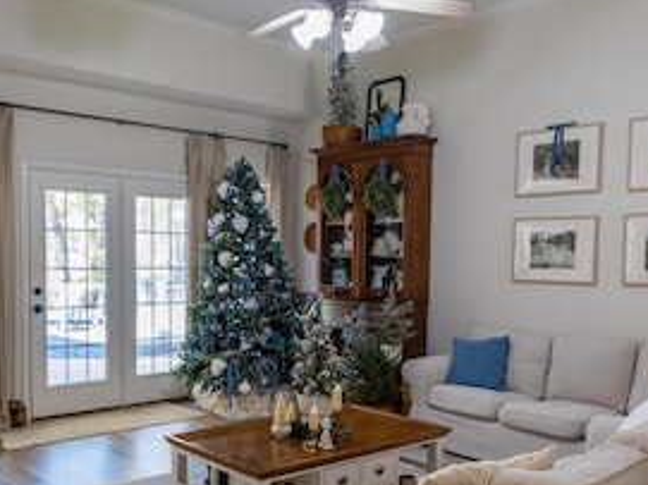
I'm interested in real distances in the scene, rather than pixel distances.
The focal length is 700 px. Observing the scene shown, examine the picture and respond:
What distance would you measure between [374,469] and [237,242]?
3.17m

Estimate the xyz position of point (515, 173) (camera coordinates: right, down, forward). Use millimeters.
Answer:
(1495, -532, 5767)

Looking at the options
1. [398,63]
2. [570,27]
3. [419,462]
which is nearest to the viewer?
[419,462]

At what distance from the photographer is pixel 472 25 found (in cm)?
608

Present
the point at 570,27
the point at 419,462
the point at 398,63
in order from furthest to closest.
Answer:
the point at 398,63
the point at 570,27
the point at 419,462

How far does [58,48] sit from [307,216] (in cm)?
317

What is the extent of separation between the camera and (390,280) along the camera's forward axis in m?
6.22

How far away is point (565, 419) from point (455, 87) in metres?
3.03

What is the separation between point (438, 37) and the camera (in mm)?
6292

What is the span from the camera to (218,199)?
643cm

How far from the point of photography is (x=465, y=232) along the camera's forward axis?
6.06m

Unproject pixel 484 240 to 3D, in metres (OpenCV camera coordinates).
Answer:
(1.30, 0.00, 5.93)

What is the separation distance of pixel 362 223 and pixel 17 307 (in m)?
3.08

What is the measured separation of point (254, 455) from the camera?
3201mm

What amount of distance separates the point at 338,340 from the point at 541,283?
1741mm

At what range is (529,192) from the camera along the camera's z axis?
5.66 meters

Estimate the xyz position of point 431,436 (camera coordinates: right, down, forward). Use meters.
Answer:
(0.56, 1.03, 3.71)

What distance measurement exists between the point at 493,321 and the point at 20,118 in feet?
13.8

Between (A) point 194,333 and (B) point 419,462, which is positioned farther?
(A) point 194,333

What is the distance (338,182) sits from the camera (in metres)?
6.65

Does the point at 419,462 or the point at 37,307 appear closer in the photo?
the point at 419,462

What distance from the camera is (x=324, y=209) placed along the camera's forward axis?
22.0 ft
